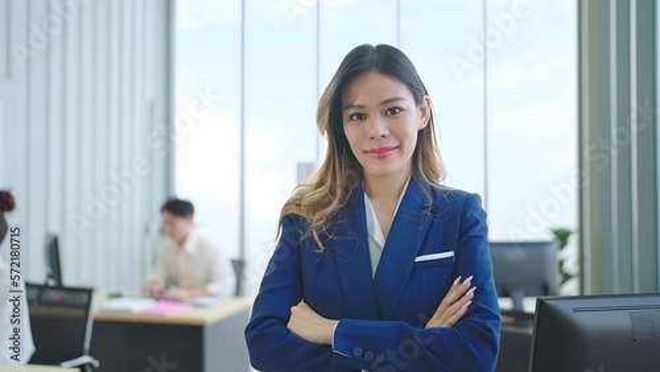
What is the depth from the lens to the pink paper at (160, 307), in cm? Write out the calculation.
Opposite edges: (141, 308), (187, 308)
Physical size across the view ≈ 26.5 cm
Apparent size = 187 − 141 = 46 px
Focal length ≈ 680 px
Distance from the camera = focal length × physical size ÷ apparent size = 680 × 26.5 ÷ 46 = 391.7 cm
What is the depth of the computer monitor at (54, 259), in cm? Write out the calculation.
Opposite edges: (52, 233), (54, 284)
Physical size across the view ≈ 32.1 cm
Apparent size = √((54 − 52)² + (284 − 233)²) = 51 px
Distance from the camera = focal length × physical size ÷ apparent size = 680 × 32.1 ÷ 51 = 428.0 cm
